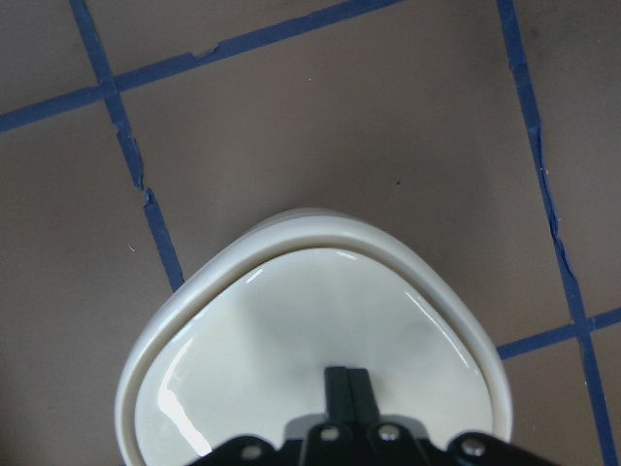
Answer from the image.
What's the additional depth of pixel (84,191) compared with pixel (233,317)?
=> 0.118 m.
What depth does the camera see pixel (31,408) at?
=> 0.292 m.
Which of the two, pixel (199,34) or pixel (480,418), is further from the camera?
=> Pixel (199,34).
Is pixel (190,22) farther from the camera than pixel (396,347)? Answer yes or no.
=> Yes.
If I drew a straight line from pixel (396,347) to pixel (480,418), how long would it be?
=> 0.043 m.
